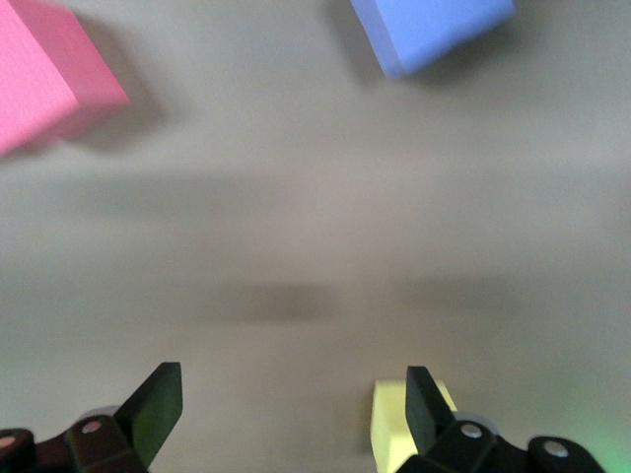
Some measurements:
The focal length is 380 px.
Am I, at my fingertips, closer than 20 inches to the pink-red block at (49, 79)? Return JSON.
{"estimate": true}
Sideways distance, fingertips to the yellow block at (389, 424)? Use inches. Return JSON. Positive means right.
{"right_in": 2.5}
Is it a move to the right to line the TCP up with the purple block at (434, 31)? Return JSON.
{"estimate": true}
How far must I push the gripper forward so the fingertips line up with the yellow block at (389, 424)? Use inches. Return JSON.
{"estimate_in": 4.4}
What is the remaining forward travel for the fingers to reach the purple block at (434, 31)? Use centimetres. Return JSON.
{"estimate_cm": 3.5}
